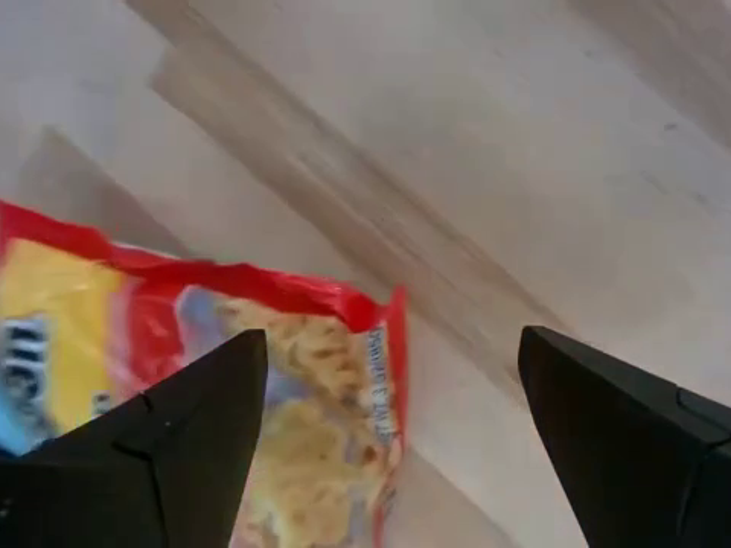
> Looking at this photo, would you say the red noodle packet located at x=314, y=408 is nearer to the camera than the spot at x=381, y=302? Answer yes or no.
Yes
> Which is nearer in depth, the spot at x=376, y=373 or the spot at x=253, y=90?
spot at x=376, y=373
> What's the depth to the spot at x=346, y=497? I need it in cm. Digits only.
12.2
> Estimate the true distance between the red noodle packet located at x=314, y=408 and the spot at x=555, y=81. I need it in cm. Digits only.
9.5
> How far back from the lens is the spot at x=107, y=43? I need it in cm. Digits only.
13.4
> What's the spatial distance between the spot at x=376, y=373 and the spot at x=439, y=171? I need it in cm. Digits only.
5.4
